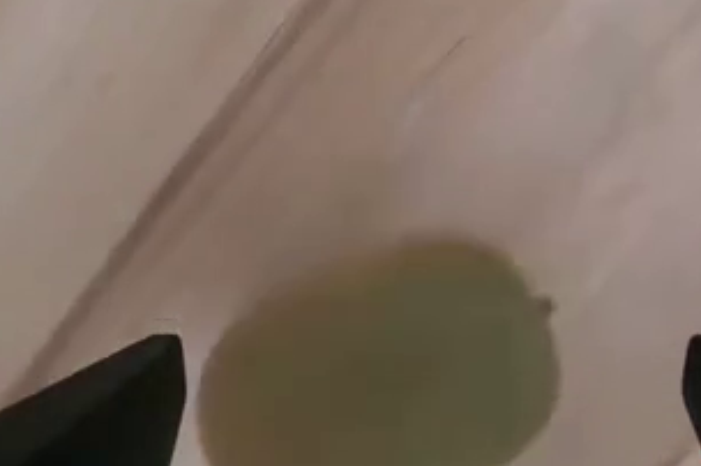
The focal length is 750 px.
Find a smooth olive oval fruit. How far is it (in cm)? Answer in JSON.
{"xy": [379, 379], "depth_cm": 17.8}
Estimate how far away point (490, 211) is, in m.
0.171
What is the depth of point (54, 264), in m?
0.171
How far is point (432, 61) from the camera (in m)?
0.165
